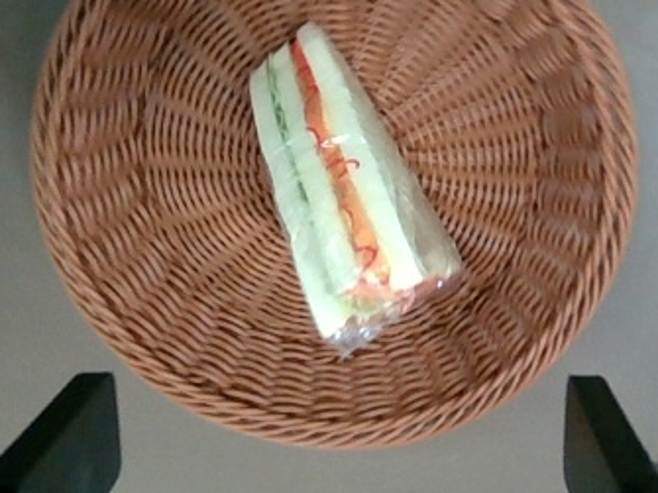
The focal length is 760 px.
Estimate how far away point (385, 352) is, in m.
0.429
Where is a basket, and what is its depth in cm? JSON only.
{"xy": [484, 57], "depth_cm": 39.9}
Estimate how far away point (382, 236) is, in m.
0.309
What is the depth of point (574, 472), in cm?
13.7
